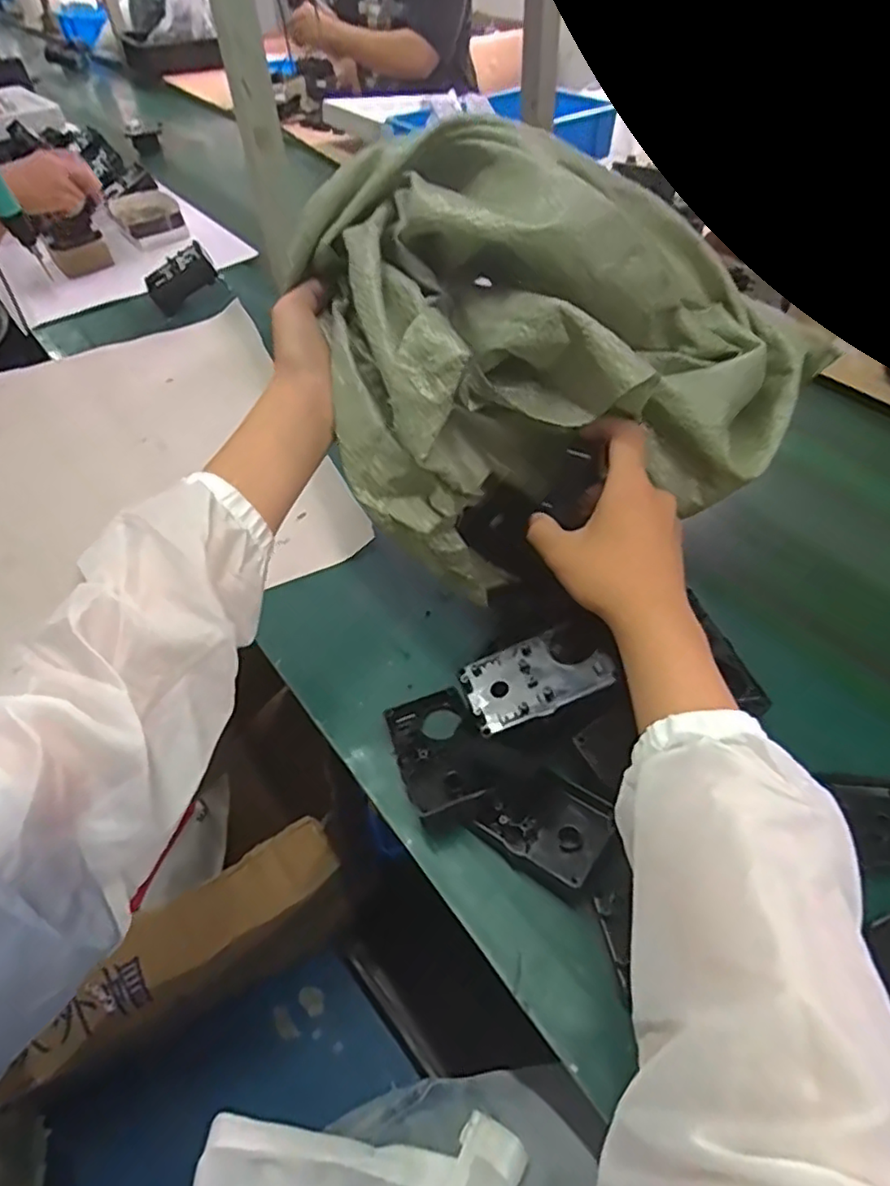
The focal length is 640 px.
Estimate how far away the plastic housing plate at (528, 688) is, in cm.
43.0
